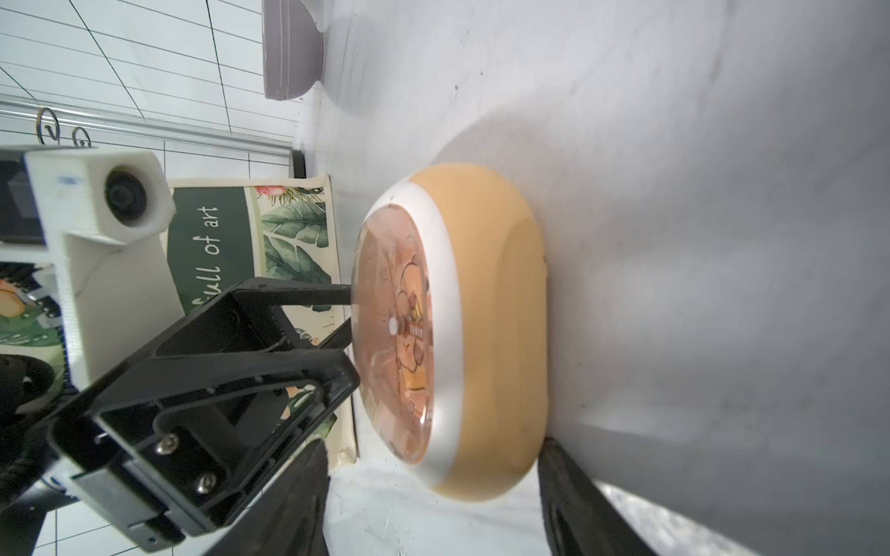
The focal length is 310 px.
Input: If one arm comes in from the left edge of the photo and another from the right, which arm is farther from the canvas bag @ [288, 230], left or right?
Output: right
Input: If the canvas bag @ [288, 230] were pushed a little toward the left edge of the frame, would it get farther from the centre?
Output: yes
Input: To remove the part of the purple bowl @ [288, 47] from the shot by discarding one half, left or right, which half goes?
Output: left
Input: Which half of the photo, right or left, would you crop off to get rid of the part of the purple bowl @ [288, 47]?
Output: left
